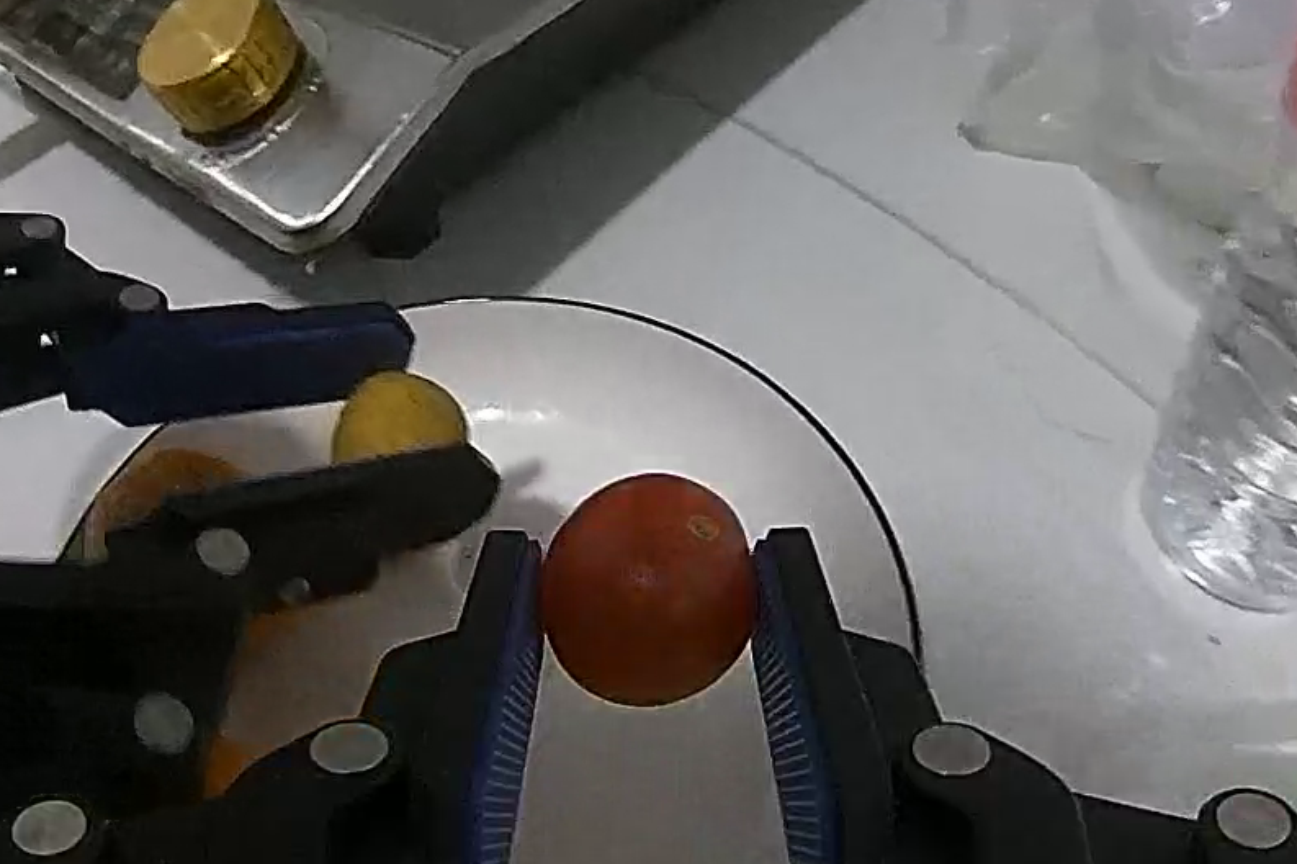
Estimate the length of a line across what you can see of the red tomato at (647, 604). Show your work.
True size ≈ 2.7 cm
Edge pixels: (634, 477), (659, 705)
Apparent size = √((659 - 634)² + (705 - 477)²) = 229 px
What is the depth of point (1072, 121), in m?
0.302
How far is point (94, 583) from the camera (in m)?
0.106
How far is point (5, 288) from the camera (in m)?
0.140
